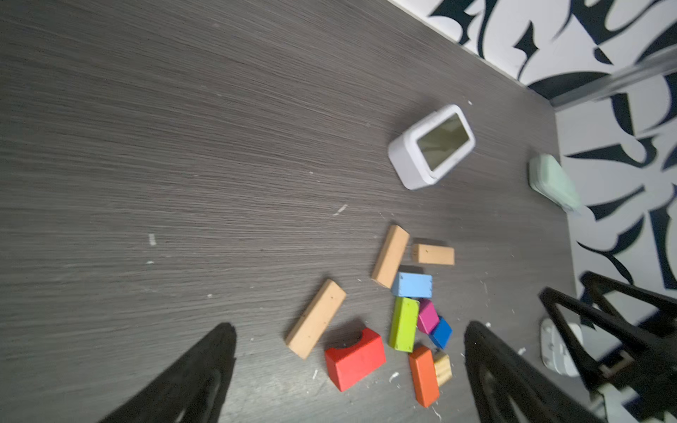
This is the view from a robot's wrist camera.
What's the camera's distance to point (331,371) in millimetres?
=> 252 millimeters
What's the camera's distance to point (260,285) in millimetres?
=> 241 millimeters
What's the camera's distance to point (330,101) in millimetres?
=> 309 millimeters
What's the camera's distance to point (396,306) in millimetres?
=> 316 millimeters
